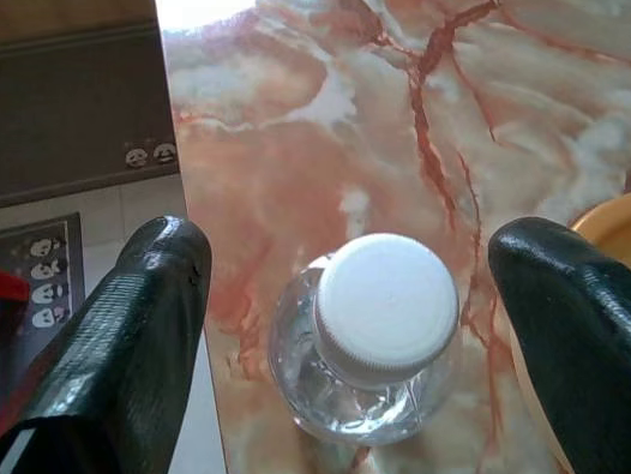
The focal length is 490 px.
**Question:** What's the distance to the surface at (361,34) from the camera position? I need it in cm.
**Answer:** 31.2 centimetres.

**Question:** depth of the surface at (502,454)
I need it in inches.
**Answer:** 8.3 inches.

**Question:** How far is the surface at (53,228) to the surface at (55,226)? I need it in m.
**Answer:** 0.007 metres.

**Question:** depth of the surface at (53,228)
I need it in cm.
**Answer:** 106.5 centimetres.

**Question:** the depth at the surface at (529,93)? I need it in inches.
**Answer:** 11.6 inches.

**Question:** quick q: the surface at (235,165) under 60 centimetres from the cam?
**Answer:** Yes.

